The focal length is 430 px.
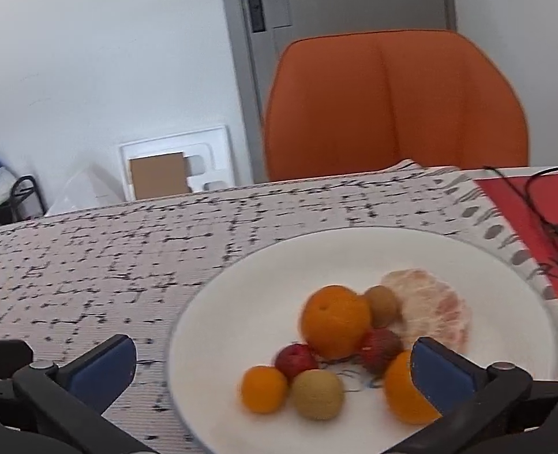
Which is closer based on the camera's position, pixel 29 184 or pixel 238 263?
pixel 238 263

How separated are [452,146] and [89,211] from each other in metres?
0.61

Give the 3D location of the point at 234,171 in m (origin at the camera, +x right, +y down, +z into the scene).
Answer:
(-0.182, -0.227, 1.756)

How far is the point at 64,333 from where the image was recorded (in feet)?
0.97

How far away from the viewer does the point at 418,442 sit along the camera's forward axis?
6.1 centimetres

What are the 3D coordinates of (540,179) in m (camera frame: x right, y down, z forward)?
(0.306, -0.056, 0.436)

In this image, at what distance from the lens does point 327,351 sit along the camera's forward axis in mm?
226

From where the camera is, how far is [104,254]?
401mm

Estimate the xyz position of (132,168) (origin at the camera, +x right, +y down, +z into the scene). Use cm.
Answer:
(-60.5, -24.2, 170.4)

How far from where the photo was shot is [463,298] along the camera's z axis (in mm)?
247

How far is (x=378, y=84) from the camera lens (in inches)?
28.75

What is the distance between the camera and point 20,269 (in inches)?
15.89

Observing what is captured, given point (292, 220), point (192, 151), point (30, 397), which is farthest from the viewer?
point (192, 151)

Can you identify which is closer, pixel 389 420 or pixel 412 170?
pixel 389 420

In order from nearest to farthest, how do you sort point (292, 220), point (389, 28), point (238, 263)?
point (238, 263) → point (292, 220) → point (389, 28)

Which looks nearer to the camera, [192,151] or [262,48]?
[262,48]

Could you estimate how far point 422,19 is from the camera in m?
1.48

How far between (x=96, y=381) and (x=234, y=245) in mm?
282

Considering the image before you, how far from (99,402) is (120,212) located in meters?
0.43

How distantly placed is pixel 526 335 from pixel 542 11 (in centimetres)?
108.5

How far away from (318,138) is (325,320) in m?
0.51

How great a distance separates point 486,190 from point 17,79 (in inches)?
74.99

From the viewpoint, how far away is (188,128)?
5.546 ft
